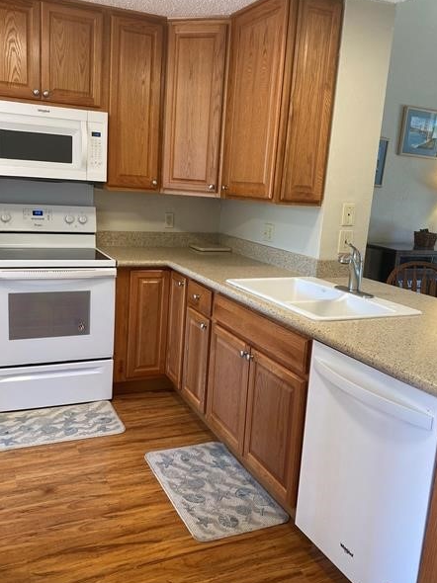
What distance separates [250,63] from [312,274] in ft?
3.77

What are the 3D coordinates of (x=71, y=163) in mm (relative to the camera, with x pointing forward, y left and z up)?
(3045, 839, 731)

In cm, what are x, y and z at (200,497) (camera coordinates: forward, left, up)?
(229, 8, -89)

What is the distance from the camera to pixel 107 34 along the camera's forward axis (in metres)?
3.02

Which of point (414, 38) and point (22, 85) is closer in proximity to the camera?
point (22, 85)

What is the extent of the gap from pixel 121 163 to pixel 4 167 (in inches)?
26.1

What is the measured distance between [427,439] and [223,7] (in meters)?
2.43

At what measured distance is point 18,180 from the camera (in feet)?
10.5

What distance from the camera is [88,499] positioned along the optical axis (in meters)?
2.24

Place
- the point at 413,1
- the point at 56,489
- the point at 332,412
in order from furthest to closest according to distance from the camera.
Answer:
the point at 413,1 → the point at 56,489 → the point at 332,412

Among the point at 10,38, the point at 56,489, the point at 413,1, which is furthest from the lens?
the point at 413,1

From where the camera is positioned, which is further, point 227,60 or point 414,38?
point 414,38

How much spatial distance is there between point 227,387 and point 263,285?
536 millimetres

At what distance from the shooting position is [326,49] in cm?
252

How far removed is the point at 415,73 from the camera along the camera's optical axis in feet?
15.4

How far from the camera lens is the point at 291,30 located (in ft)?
8.08

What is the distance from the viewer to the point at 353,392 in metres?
1.63

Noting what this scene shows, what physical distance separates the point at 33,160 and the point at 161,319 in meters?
1.16

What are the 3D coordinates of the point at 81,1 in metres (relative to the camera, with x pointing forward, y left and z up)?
(2.90, 0.74, 1.58)

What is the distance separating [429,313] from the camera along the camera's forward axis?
2.14 m

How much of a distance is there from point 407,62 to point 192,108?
2510 mm

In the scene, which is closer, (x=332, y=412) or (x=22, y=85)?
(x=332, y=412)

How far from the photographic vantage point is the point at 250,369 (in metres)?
2.28
